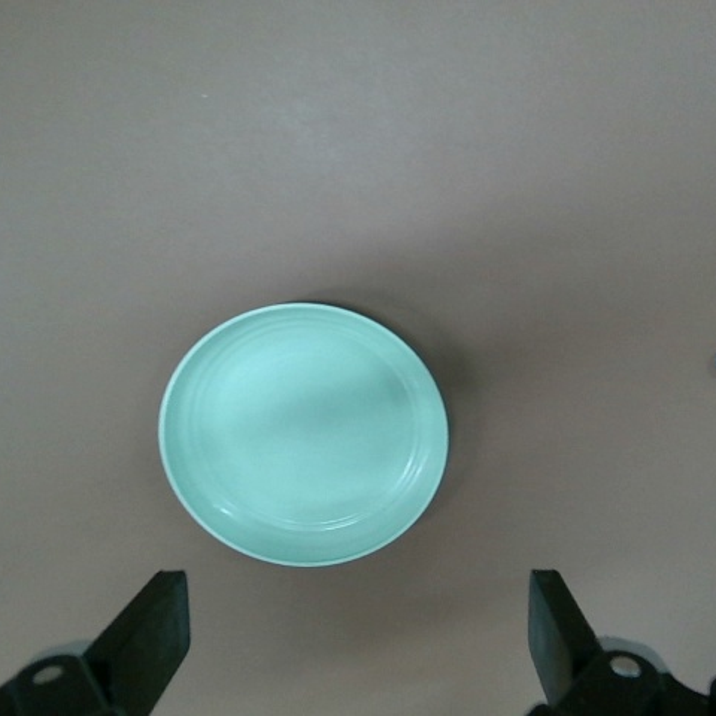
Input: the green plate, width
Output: Somewhere near 19.7cm.
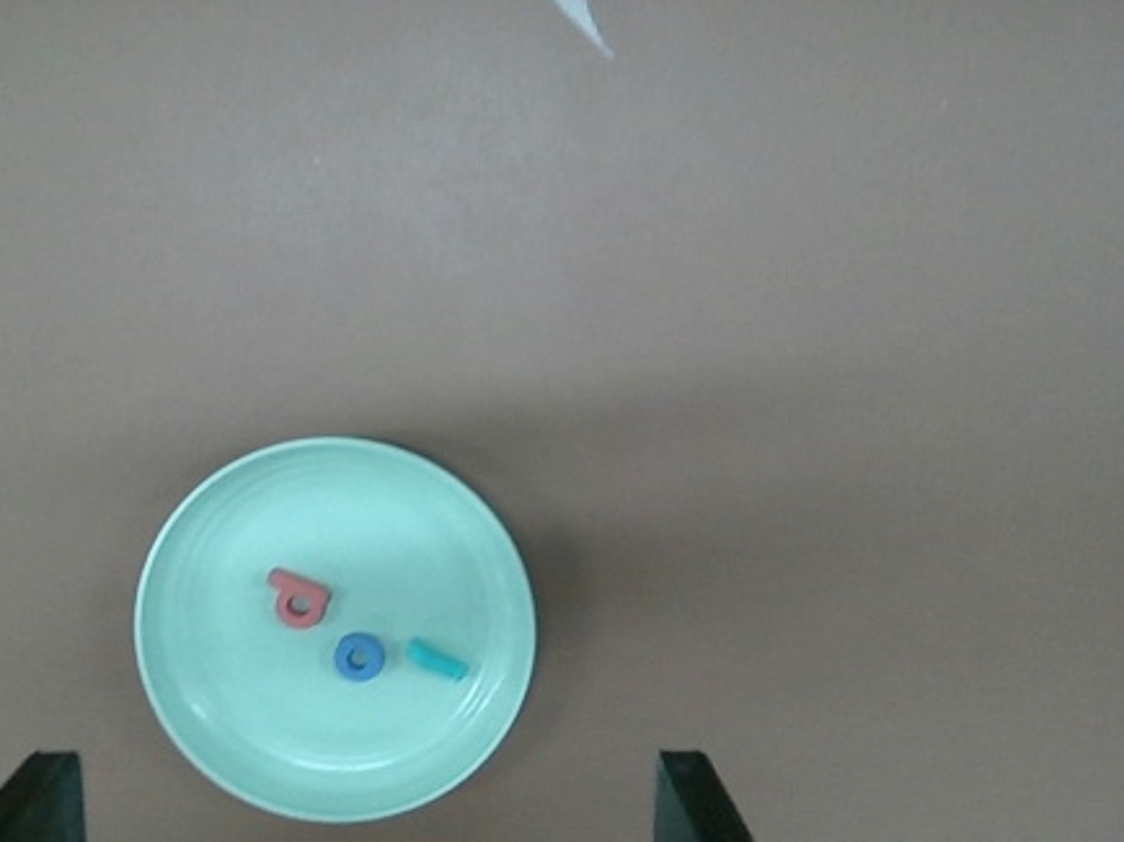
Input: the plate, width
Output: Somewhere near 19.7cm.
